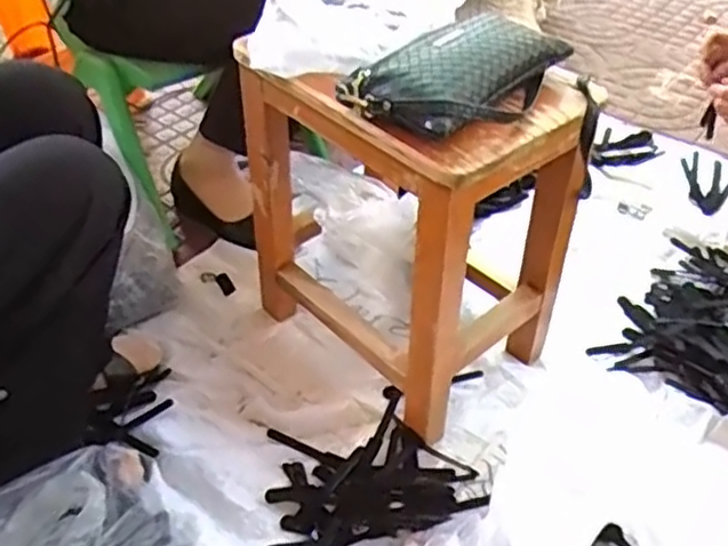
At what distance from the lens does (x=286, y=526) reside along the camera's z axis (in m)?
0.773

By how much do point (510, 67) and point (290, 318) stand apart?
1.568 feet

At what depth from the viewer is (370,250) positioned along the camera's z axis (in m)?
0.950

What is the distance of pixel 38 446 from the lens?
2.488ft

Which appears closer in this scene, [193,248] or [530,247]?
[530,247]

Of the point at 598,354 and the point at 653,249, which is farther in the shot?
the point at 653,249

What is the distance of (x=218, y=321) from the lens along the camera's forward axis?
99.9 cm

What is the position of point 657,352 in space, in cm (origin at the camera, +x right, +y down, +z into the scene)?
(36.4, 9.8, 93.2)

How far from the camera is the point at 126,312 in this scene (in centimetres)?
94.5

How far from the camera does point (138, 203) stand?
97.6cm

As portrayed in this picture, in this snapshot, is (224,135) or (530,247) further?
(224,135)

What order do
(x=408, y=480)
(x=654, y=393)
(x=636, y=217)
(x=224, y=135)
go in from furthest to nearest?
1. (x=636, y=217)
2. (x=224, y=135)
3. (x=654, y=393)
4. (x=408, y=480)

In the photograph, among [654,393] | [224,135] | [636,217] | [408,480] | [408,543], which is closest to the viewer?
[408,543]

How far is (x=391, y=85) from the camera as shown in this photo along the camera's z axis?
630 mm

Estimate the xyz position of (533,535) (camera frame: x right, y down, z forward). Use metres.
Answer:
(0.142, 0.220, 0.631)

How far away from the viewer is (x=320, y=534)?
30.06 inches

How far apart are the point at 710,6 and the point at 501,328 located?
1262 millimetres

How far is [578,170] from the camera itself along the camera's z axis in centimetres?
73.7

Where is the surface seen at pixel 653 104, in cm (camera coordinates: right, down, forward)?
(54.6, -31.8, 141.9)

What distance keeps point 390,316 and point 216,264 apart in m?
0.263

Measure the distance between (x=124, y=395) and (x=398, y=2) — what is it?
0.548 meters

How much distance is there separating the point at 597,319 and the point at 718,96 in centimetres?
32.8

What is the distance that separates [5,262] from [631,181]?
3.236ft
